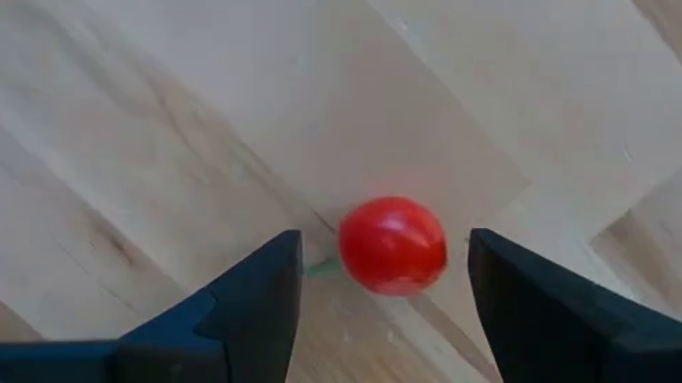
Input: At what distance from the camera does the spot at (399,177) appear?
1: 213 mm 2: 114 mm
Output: 2
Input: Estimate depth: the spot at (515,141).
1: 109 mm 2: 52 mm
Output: 1
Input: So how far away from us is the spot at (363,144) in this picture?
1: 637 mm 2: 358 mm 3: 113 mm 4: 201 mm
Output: 3
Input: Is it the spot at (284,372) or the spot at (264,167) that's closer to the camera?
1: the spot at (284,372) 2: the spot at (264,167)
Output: 1
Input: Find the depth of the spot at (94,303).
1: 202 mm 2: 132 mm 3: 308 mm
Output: 2
